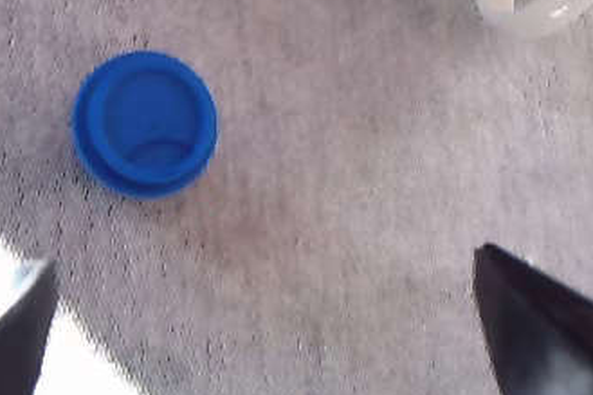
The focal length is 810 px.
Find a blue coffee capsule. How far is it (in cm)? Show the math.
Pixel: (145, 125)
Edges: (144, 51), (144, 199)
Size in pixels = 199 - 51 = 148 px
True size: about 3.7 cm
Distance = focal length * true size / size in pixels = 810 * 3.7 / 148 = 20.2 cm
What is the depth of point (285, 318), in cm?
24.9
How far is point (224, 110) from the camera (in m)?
0.255
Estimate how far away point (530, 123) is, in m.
0.295
